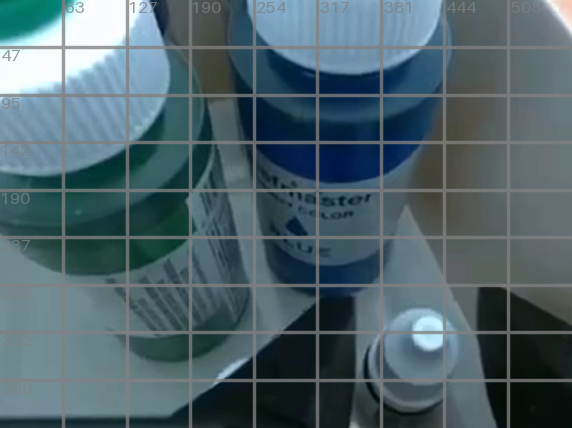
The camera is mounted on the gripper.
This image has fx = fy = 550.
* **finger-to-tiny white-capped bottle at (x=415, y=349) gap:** 1.0 centimetres
